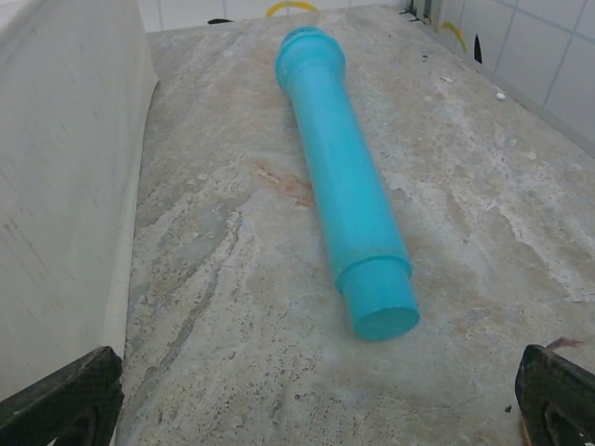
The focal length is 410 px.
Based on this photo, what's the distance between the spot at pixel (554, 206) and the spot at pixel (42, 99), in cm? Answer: It comes to 23.5 centimetres.
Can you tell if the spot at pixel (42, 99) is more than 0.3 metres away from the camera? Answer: no
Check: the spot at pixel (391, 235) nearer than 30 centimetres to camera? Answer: yes
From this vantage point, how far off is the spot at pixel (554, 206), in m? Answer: About 0.209 metres from the camera.
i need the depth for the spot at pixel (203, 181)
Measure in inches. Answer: Close to 9.4 inches.
